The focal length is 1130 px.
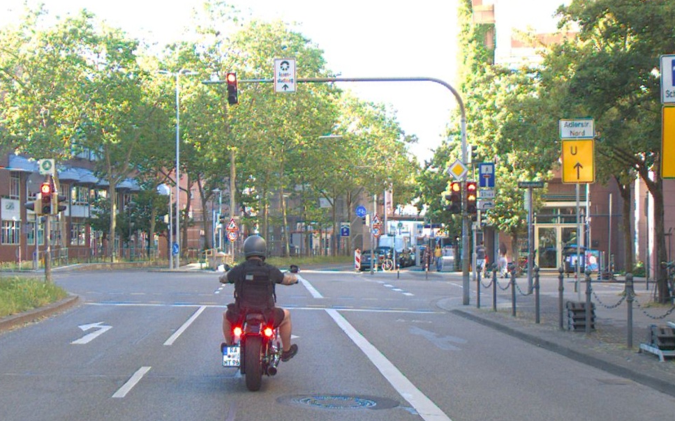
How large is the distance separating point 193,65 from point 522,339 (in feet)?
173

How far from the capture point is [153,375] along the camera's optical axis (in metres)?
13.1

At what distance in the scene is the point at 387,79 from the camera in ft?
100

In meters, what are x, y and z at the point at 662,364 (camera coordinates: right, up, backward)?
(4.01, -1.83, -14.08)

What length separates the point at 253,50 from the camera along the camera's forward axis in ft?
225

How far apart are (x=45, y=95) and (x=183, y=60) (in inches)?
346

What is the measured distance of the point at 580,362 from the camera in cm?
1566

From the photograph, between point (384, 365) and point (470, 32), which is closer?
point (384, 365)

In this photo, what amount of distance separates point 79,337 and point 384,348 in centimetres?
491

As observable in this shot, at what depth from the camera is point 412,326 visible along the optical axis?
2150cm

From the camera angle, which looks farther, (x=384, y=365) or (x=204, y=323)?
(x=204, y=323)

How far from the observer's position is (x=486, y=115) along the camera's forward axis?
59.9 m

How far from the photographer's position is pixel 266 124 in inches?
2841

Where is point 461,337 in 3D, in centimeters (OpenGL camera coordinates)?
(210, -206, -1917)

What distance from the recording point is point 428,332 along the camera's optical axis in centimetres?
1998

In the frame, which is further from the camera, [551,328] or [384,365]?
[551,328]

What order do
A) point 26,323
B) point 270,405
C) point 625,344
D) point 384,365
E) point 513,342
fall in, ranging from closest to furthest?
point 270,405 → point 384,365 → point 625,344 → point 513,342 → point 26,323

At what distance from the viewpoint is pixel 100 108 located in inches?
2840

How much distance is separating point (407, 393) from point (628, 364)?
3.78 m

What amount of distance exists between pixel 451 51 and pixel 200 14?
649 inches

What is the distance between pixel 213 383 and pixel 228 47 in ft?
197

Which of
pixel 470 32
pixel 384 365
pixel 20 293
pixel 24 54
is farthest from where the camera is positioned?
pixel 470 32

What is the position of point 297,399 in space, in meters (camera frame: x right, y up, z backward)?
(-0.41, -1.83, -11.38)
